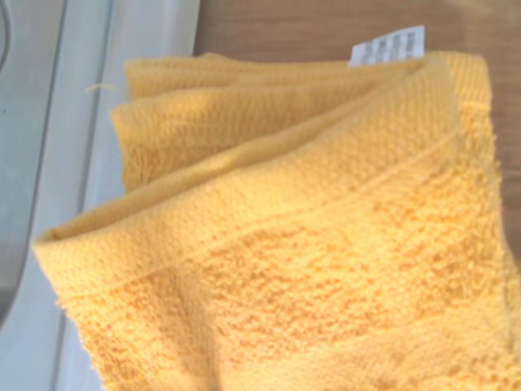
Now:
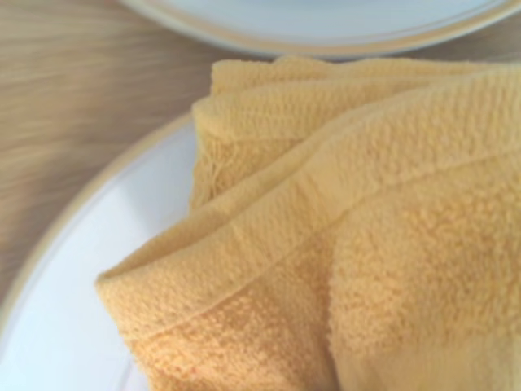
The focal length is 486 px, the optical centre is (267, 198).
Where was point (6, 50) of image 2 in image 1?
out of view
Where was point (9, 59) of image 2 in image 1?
out of view
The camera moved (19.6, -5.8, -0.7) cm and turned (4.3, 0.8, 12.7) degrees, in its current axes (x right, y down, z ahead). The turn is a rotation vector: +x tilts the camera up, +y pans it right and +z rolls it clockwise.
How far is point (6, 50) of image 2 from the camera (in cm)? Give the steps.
In image 1: out of view, so can't triangulate
Depth ≈ 17.7 cm
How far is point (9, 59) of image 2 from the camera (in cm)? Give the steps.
In image 1: out of view, so can't triangulate
Depth ≈ 17.7 cm
